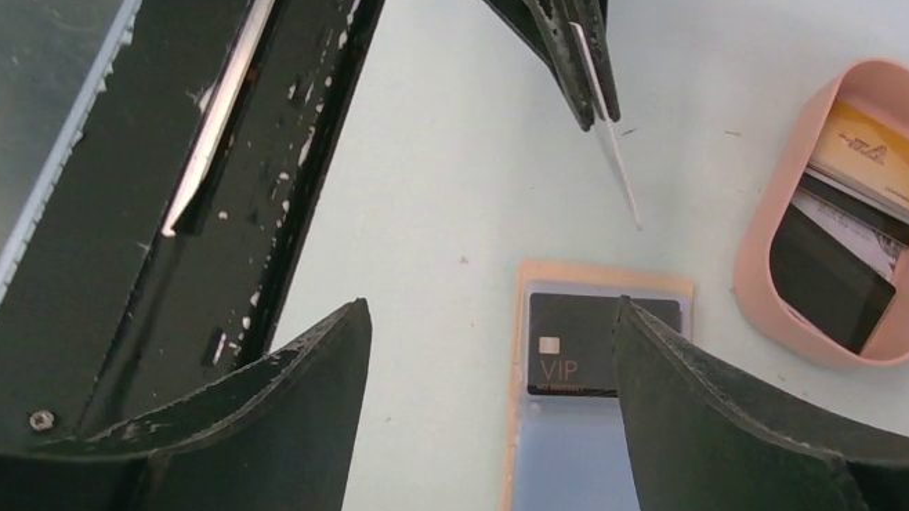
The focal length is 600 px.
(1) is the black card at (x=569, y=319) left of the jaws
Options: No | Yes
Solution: No
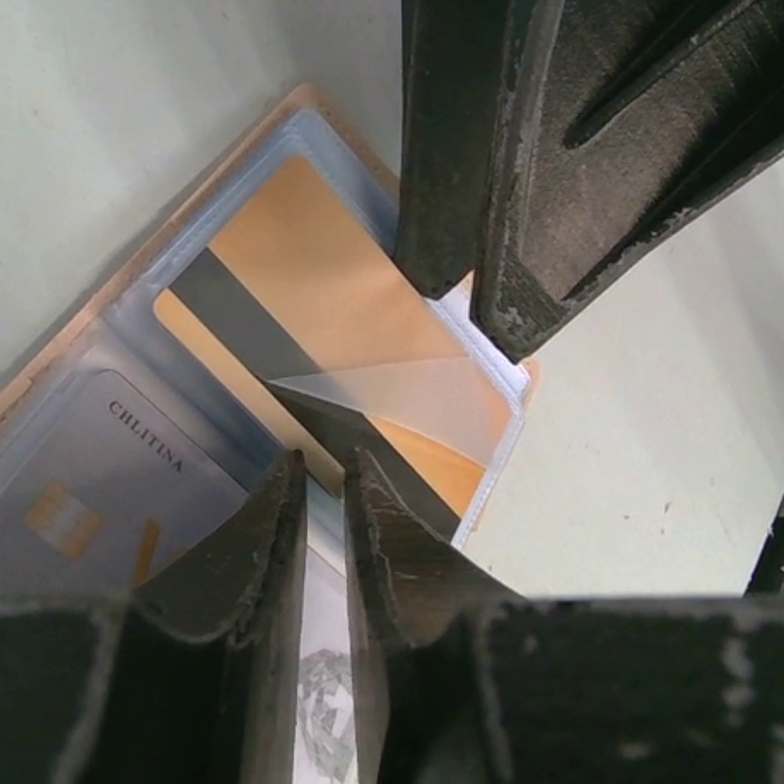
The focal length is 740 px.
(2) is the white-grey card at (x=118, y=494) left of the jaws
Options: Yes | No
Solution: Yes
